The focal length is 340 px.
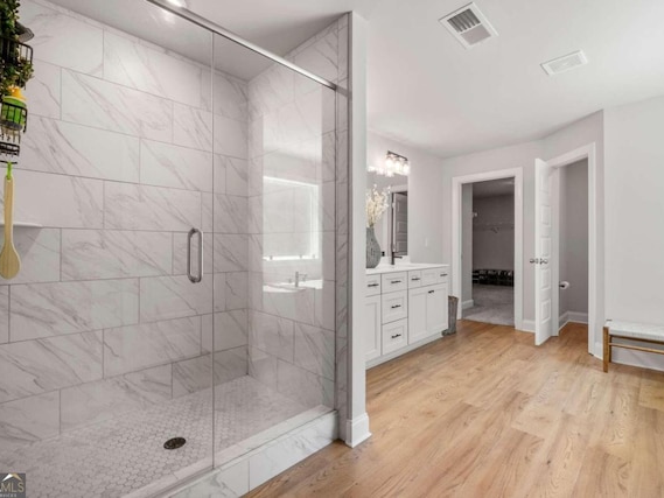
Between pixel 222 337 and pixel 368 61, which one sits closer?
pixel 222 337

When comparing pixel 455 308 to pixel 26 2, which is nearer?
pixel 26 2

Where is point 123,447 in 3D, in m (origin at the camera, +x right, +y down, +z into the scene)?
(-1.09, 1.04, 1.74)

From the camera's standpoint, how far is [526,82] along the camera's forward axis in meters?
2.88

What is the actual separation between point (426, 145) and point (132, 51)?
140 inches

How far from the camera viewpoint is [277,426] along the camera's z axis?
1857 millimetres

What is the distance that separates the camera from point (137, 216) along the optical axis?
2.05 metres

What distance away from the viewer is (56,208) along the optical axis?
180 centimetres

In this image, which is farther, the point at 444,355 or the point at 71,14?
the point at 444,355

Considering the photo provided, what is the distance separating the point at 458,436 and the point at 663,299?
8.64ft

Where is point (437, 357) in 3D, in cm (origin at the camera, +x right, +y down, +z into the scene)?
(106, 110, 346)

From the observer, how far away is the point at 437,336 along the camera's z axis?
13.4ft

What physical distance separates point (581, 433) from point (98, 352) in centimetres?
291

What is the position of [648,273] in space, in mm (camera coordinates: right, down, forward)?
(2952, 229, 3232)

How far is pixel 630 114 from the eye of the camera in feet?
10.8

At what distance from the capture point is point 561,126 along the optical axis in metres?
3.94

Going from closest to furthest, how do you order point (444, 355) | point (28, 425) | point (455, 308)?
point (28, 425) → point (444, 355) → point (455, 308)

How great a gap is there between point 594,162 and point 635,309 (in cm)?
150

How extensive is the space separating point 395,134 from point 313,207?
2.47m

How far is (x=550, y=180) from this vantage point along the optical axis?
4.21 metres

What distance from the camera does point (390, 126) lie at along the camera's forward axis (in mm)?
3921

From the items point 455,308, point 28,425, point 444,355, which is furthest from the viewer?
point 455,308

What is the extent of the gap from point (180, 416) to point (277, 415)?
0.59 m
